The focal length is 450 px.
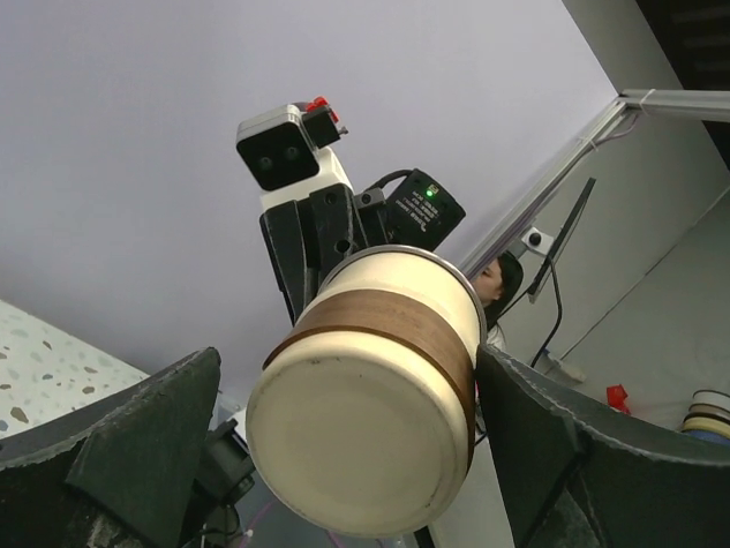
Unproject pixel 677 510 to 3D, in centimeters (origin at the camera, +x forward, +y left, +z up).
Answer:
(5.3, -3.8, -2.8)

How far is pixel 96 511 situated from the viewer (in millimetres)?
80

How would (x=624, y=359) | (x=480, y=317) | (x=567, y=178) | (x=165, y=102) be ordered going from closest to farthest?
(x=480, y=317) < (x=165, y=102) < (x=567, y=178) < (x=624, y=359)

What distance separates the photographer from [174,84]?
0.661 meters

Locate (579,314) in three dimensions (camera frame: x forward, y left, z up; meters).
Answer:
(3.246, -1.571, -0.294)

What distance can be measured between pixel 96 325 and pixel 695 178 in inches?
144.13

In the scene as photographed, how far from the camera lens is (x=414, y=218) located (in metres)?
0.337

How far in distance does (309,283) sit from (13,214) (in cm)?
67.7

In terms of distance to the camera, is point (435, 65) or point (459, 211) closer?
point (459, 211)

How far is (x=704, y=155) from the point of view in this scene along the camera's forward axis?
3.000 metres

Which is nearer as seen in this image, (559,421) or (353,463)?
(559,421)

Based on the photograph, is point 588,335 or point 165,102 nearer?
point 165,102

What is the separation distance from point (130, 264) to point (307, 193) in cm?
58.0

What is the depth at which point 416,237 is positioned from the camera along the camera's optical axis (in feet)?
1.113

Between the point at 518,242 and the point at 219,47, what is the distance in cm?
60.9

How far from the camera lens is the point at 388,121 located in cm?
74.0

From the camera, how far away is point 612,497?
0.065 m

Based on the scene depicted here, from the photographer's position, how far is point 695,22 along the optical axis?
2.678m

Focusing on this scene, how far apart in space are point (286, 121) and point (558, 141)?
27.79 inches

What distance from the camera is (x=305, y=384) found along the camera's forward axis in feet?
0.394

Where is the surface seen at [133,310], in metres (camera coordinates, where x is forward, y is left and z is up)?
(0.779, 0.400, -0.064)

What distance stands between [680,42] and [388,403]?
147.88 inches

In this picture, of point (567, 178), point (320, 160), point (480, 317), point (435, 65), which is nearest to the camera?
point (480, 317)
